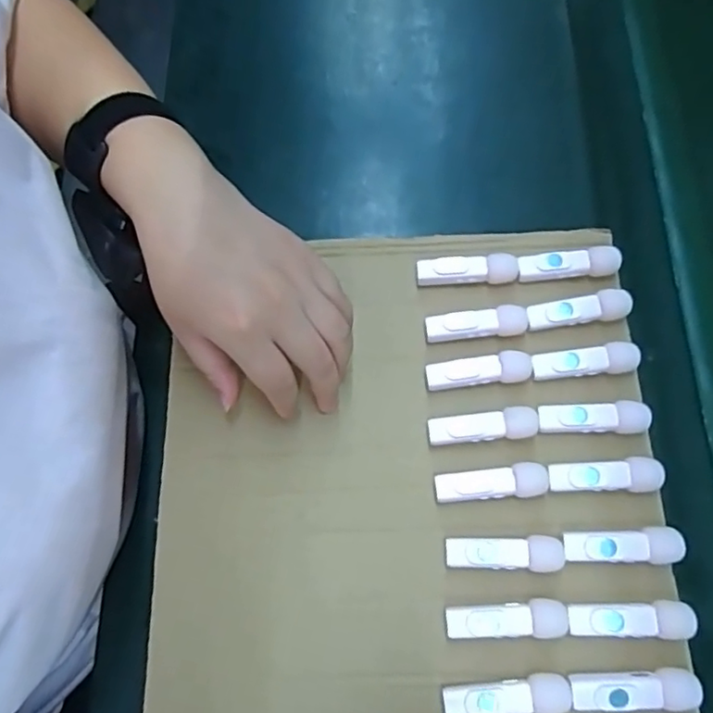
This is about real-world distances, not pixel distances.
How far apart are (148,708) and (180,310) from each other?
0.708 ft

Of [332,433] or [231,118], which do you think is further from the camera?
[231,118]

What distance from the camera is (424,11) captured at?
1.781 feet

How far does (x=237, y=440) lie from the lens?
1.209ft

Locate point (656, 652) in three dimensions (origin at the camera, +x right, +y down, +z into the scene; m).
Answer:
(0.161, 0.158, 0.313)

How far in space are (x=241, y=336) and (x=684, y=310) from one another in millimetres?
340

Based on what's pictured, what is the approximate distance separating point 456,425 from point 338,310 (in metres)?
0.099

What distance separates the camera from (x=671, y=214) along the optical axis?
0.477m

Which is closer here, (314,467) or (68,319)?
(68,319)

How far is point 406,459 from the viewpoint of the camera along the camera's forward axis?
36.1cm

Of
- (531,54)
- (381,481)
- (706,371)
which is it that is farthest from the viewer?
(531,54)

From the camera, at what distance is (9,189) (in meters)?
0.271

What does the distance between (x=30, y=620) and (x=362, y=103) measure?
45.2 cm

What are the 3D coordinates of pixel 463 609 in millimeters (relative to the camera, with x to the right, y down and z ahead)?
(59, 139, 321)

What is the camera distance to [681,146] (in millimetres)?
518

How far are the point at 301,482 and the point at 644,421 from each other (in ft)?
0.683

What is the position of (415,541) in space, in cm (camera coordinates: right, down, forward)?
(3.4, 10.8, 34.3)

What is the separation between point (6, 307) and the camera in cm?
25.5

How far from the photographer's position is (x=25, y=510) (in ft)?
0.858

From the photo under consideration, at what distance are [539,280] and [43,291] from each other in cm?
29.2

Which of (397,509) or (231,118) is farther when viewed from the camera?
(231,118)

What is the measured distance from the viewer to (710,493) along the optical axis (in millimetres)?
397

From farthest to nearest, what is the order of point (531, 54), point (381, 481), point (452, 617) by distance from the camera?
1. point (531, 54)
2. point (381, 481)
3. point (452, 617)
